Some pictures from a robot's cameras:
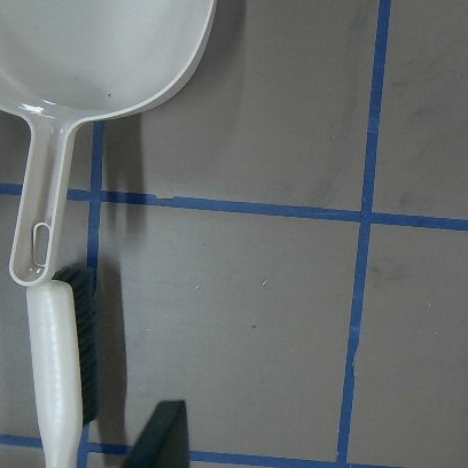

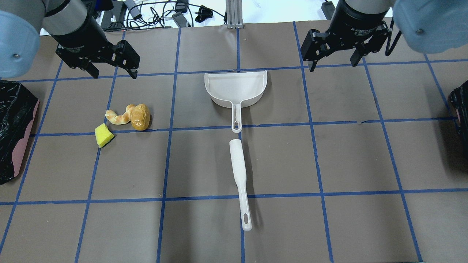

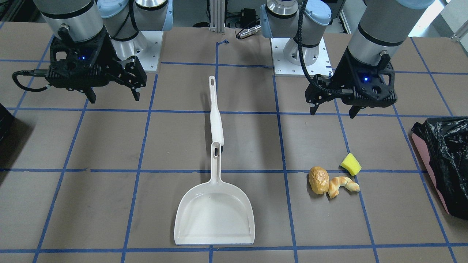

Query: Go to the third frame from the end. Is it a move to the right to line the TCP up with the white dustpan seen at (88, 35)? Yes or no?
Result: No.
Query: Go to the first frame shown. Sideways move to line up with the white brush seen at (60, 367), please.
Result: Left by 218 mm.
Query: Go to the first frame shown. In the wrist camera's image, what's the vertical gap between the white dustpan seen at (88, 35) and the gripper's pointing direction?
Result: Up by 191 mm.
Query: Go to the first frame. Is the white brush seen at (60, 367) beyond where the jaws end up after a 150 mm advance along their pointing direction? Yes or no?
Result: Yes.
